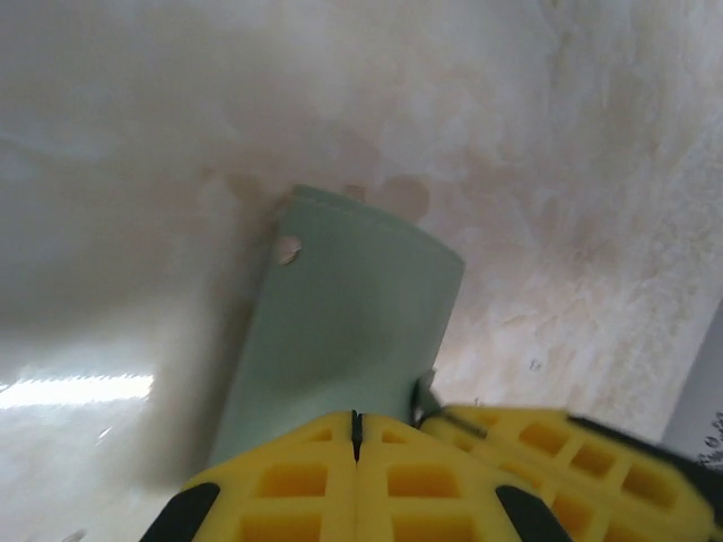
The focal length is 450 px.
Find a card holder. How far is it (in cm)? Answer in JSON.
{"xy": [351, 328], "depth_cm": 11.4}
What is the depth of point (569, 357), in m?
0.289
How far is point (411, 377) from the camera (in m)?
0.129
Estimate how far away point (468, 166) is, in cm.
16.7
